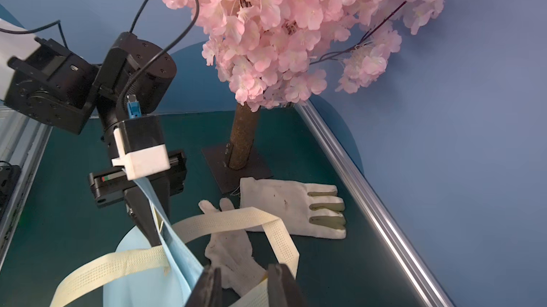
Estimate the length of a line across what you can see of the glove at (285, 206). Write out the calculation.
Actual span ≈ 24.6 cm
Edge pixels: (240, 202), (340, 212)
Apparent span = √((340 − 240)² + (212 − 202)²) = 100 px
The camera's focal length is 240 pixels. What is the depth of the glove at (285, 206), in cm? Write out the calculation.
Distance from the camera = focal length × actual span / apparent span = 240 × 24.6 / 100 = 59.0 cm
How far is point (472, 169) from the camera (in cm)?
38.5
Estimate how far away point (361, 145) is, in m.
0.606
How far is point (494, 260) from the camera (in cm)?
37.4
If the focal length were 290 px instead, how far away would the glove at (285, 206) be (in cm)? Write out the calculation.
Distance from the camera = focal length × actual span / apparent span = 290 × 24.6 / 100 = 71.3 cm
